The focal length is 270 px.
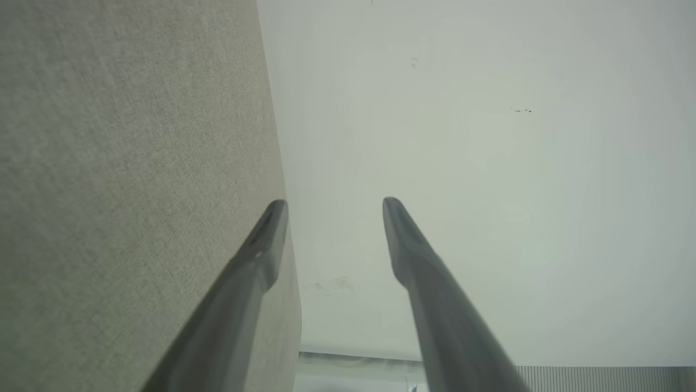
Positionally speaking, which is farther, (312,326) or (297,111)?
(312,326)

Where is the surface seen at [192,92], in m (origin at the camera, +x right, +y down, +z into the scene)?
(-0.113, -0.070, 0.194)

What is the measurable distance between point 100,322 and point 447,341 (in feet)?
0.566

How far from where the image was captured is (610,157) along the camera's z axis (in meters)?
0.650

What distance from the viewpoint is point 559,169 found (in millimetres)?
675

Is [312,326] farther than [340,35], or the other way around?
[312,326]

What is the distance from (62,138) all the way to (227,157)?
0.138 m

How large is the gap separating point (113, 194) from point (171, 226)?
0.152ft

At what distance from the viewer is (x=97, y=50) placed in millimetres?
123

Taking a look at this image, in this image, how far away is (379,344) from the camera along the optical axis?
1155 mm

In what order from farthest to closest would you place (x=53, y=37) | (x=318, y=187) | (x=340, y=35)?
(x=318, y=187) > (x=340, y=35) > (x=53, y=37)

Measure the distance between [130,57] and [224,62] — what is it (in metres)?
0.107

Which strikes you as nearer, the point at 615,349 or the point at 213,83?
the point at 213,83

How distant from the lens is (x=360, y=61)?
55.8 centimetres

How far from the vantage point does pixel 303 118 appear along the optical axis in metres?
0.627

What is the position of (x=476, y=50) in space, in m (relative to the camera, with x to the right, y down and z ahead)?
(0.269, -0.283, 0.538)

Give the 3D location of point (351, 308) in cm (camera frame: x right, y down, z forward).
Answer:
(2.2, 46.5, 102.2)

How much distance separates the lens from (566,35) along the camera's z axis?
0.512 m

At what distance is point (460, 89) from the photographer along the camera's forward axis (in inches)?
22.87

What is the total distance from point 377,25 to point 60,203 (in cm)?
55.7

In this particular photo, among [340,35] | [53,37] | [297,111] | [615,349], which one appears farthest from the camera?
[615,349]

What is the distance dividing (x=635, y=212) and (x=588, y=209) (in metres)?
0.158

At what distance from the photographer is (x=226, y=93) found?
24.3cm
